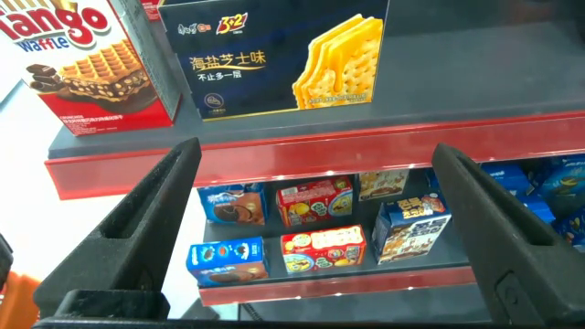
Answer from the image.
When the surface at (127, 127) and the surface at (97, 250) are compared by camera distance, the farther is the surface at (127, 127).
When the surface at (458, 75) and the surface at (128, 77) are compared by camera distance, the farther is the surface at (458, 75).
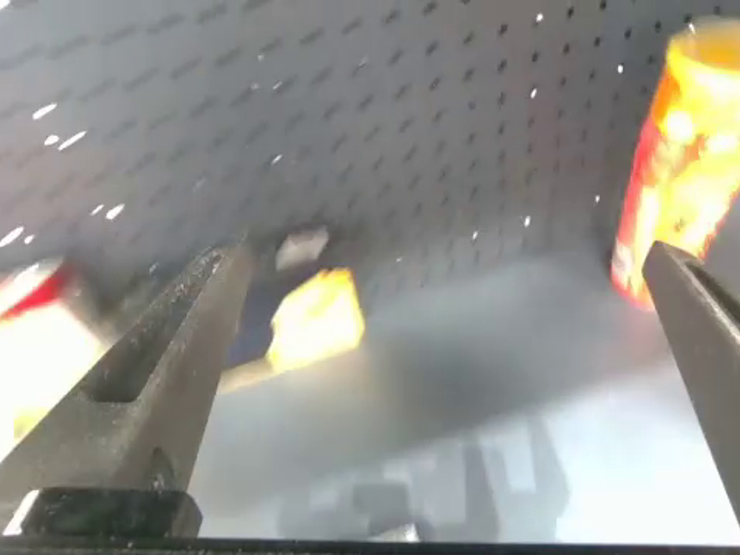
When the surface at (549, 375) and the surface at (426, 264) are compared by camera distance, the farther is the surface at (426, 264).
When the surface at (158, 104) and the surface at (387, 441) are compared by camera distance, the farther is the surface at (387, 441).
